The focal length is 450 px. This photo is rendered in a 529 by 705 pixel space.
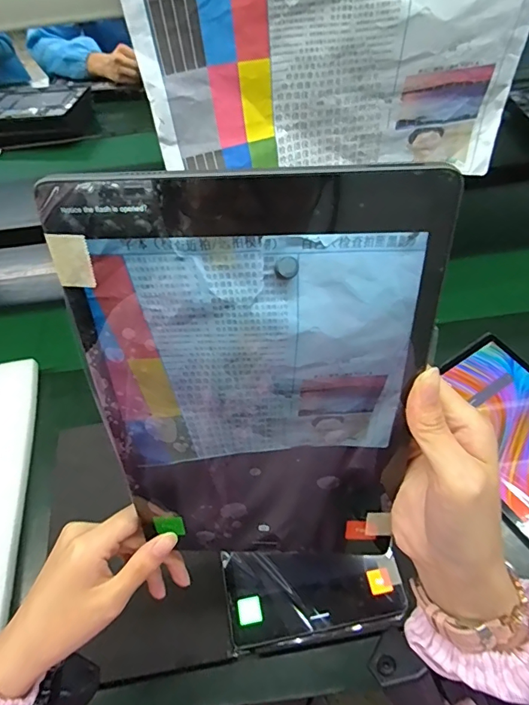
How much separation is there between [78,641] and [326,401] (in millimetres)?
222

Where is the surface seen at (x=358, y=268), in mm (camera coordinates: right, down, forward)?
(40, -36, 191)

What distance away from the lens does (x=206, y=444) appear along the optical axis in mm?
261

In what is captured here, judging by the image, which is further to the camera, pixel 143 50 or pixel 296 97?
pixel 296 97

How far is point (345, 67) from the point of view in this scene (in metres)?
0.35

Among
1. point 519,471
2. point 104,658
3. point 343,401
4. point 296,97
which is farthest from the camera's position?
point 519,471

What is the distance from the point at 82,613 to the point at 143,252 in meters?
0.23

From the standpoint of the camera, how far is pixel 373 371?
0.22 meters

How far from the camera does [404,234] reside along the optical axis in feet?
0.60

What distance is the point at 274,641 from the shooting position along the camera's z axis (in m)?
0.42

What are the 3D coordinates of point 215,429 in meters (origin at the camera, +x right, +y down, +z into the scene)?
(-0.028, 0.043, 0.253)

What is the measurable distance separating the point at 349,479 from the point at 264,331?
31.9cm

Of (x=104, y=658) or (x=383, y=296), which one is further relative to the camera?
(x=104, y=658)

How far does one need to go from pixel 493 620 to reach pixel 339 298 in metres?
0.19

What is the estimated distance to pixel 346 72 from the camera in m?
0.35

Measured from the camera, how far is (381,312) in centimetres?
20.3

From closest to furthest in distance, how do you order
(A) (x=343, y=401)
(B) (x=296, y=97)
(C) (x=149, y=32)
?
(A) (x=343, y=401)
(C) (x=149, y=32)
(B) (x=296, y=97)

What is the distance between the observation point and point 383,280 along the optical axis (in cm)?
19.3

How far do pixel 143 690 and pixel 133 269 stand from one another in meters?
0.45

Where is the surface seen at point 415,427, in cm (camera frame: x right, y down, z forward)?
(7.4, 3.7, 22.3)

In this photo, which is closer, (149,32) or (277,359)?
(277,359)

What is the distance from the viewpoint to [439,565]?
23.9 centimetres

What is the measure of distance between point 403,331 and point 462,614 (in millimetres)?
163
